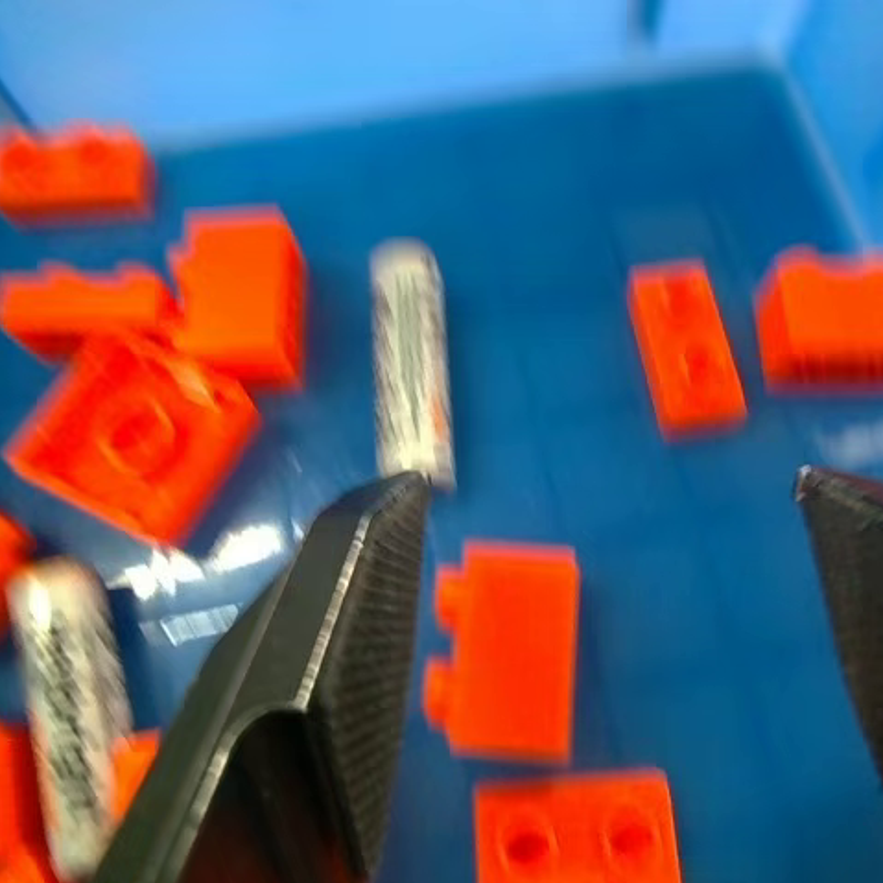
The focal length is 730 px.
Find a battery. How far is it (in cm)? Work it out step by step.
Position in the image: (404, 271)
Edges: (374, 366), (446, 363)
Span in the image = sqrt((446 - 374)**2 + (366 - 363)**2) = 72 px
True span ~ 1.5 cm
Depth = focal length * true span / span in the image = 730 * 1.5 / 72 = 15.2 cm
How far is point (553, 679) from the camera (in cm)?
12.3
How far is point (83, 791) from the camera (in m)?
0.121
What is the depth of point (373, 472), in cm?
15.3
